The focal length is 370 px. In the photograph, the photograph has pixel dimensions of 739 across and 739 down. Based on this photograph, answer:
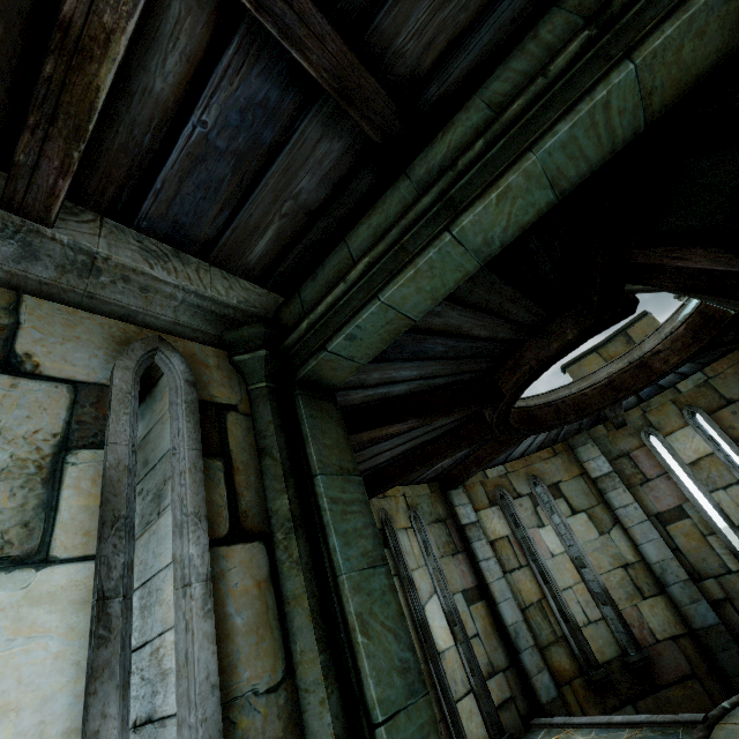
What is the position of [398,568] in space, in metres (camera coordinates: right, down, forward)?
(0.49, 3.30, 6.12)

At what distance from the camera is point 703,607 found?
690cm

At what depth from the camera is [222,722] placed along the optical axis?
1280 mm

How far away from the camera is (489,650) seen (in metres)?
6.41

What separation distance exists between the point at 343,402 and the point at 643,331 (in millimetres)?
8171

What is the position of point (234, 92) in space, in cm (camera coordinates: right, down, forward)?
(-65, -134, 179)

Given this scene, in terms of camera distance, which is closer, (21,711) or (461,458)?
(21,711)

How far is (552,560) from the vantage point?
25.6 ft

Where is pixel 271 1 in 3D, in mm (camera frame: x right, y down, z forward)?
(-376, -1418, 1425)

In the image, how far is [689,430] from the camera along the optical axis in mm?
7777

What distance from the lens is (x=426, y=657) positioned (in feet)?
17.9

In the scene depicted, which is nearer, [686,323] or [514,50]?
[514,50]

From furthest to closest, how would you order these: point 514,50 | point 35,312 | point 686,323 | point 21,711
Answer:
point 686,323
point 514,50
point 35,312
point 21,711

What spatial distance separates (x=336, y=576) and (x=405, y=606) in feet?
15.7

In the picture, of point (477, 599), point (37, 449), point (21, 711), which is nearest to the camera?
point (21, 711)

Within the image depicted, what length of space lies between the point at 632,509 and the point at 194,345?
30.6 ft

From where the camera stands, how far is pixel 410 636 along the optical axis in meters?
1.92

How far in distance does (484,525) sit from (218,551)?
7599 millimetres

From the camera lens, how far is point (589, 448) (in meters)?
8.68

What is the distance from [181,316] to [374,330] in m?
1.16

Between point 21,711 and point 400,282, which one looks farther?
point 400,282

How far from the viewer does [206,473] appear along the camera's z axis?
178 cm

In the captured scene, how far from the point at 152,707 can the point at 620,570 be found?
9123 millimetres
